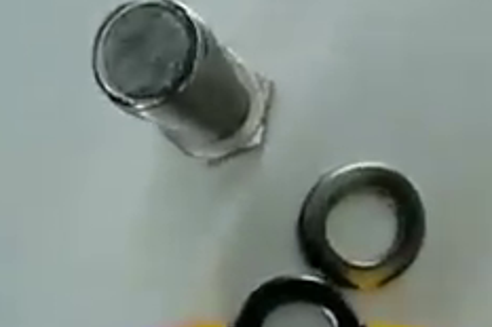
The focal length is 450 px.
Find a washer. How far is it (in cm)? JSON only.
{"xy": [366, 176], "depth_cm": 12.5}
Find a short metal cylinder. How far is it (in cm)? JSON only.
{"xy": [163, 68], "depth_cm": 6.5}
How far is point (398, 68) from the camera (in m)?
0.130
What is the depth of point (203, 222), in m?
0.127
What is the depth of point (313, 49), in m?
0.131
